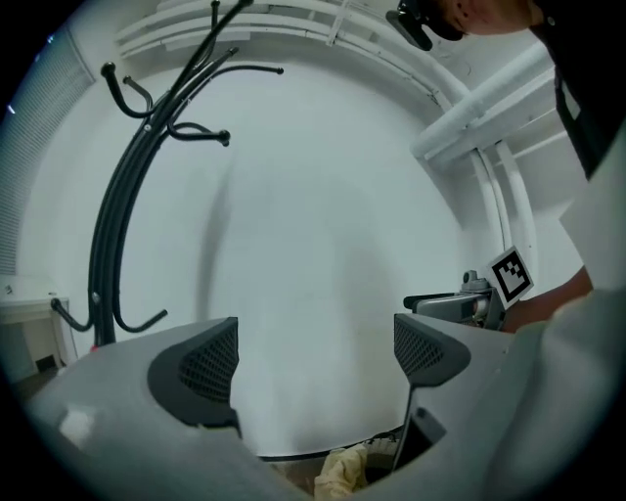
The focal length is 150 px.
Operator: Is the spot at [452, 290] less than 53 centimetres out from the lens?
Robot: Nope
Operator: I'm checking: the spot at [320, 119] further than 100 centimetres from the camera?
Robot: Nope
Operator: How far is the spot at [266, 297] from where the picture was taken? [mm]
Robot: 488 millimetres
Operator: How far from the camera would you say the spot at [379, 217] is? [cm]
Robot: 65.4 centimetres
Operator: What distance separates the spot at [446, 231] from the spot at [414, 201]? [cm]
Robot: 34.8 centimetres
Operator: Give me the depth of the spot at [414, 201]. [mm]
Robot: 744 millimetres
